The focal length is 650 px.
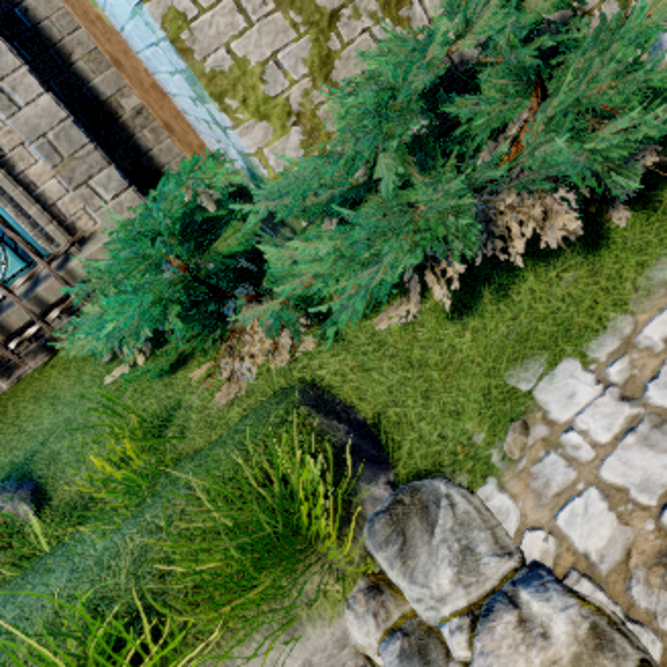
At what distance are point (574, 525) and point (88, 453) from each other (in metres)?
3.91

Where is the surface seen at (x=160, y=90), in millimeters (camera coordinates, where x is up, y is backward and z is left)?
(2232, -6483, 1534)

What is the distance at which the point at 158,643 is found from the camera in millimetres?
3221

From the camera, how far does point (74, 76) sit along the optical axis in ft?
21.3

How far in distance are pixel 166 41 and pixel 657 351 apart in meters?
3.17

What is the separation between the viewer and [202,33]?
12.8 feet

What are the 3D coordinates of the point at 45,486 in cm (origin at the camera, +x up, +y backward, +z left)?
(-115, -521, 208)

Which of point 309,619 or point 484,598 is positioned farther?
point 309,619

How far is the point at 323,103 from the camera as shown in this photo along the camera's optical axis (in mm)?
4220

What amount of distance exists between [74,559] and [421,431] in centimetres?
216

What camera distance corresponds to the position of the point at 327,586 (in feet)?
10.5

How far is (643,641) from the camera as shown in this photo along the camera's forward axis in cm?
203

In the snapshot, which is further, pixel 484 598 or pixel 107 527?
pixel 107 527

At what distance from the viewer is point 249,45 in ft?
13.1

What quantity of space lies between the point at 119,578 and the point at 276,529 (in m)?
1.08

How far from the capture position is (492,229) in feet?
9.39

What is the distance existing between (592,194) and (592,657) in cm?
255

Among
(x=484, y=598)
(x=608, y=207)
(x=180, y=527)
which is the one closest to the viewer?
(x=484, y=598)

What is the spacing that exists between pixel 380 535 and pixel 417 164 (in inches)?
75.0

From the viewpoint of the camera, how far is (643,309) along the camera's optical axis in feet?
9.39

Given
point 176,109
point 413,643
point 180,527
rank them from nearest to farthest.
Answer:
point 413,643, point 180,527, point 176,109

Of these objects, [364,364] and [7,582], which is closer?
[364,364]

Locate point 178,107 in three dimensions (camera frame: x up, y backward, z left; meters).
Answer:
(2.06, -6.39, 1.35)
